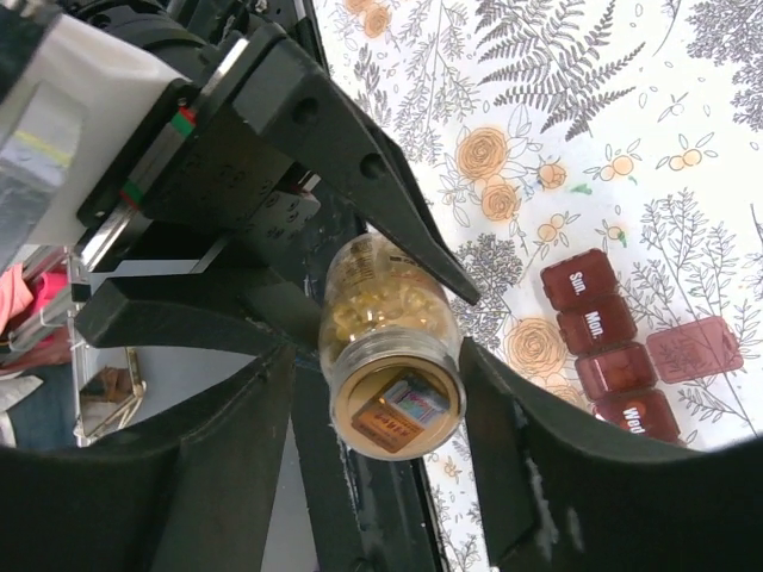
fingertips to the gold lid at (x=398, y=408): 2 centimetres
